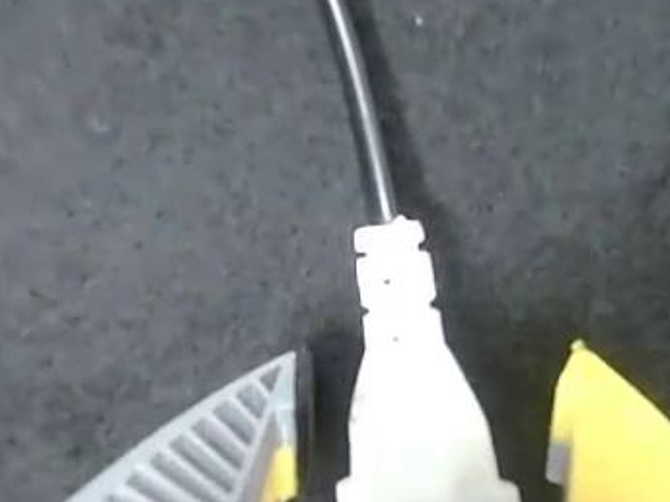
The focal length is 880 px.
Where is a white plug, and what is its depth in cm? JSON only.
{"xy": [425, 483], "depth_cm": 10.5}
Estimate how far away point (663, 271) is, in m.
0.11
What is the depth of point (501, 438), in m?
0.12
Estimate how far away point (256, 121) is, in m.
0.11
